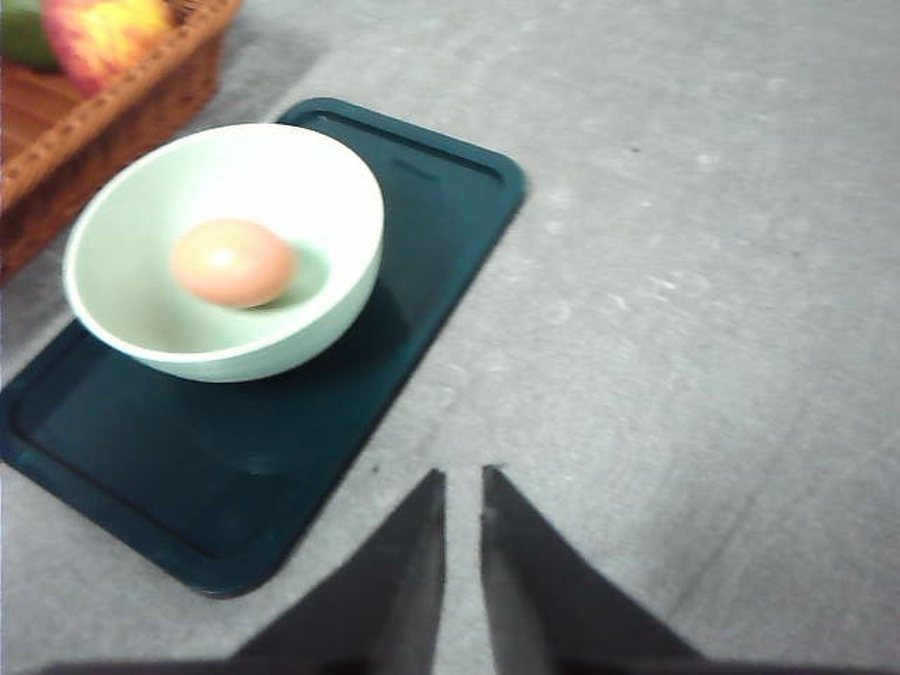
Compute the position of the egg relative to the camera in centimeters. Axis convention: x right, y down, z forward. (-10.1, -3.3, 27.8)
